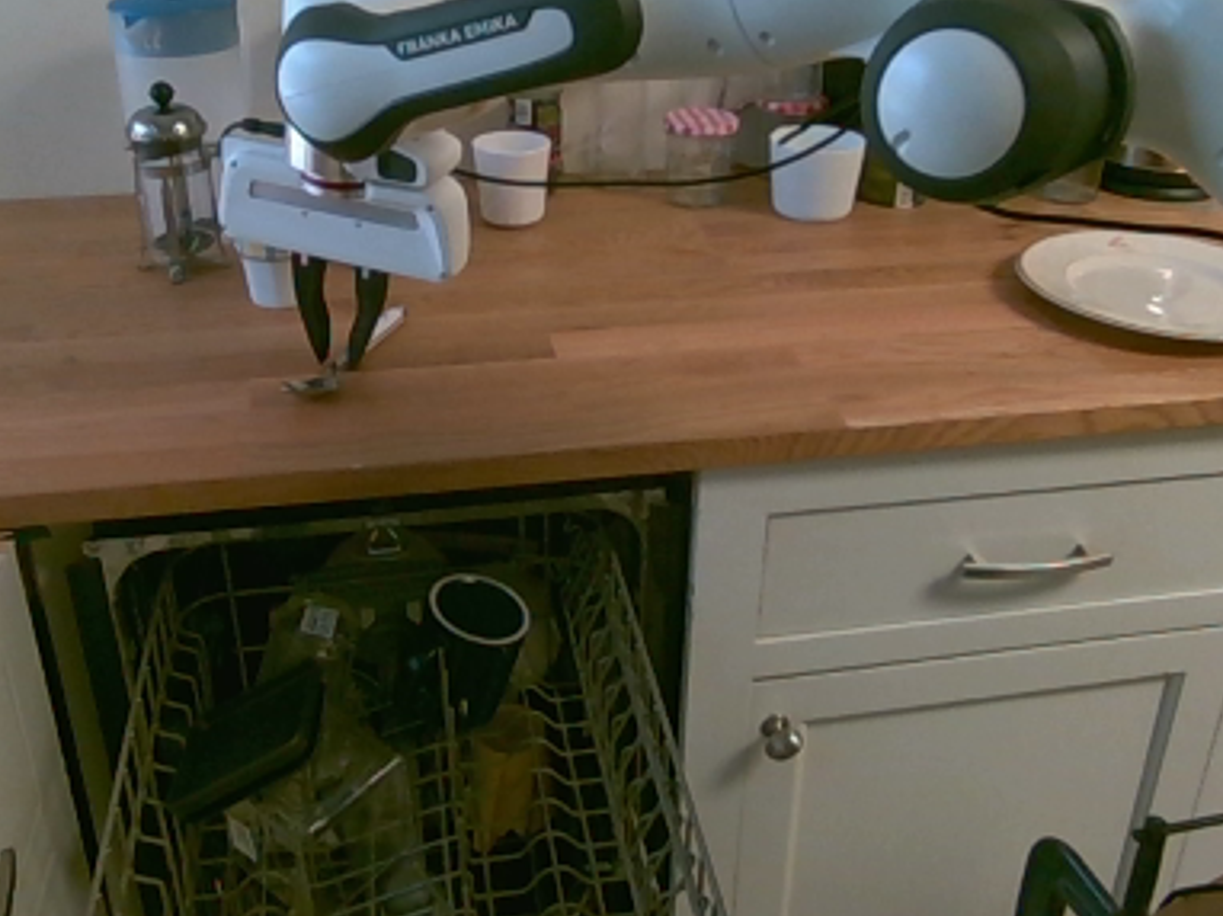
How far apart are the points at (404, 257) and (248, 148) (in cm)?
14.8
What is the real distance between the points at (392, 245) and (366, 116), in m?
0.198
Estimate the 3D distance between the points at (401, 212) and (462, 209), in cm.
4.6
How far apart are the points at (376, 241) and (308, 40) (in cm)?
21.9
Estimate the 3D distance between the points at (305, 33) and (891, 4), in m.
0.350
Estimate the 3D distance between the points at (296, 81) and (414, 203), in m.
0.172
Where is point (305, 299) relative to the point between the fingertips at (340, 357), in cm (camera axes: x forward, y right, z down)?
-2.6, -2.4, -4.7
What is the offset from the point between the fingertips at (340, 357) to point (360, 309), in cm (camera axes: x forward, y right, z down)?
-4.0, 2.2, -3.9
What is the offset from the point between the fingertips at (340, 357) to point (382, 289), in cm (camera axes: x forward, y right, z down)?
-4.7, 4.0, -5.4
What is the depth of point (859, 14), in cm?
66.4
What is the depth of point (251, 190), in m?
0.994
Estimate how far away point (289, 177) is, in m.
0.975
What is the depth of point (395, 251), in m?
0.970
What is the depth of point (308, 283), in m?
1.018
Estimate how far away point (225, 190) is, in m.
0.999
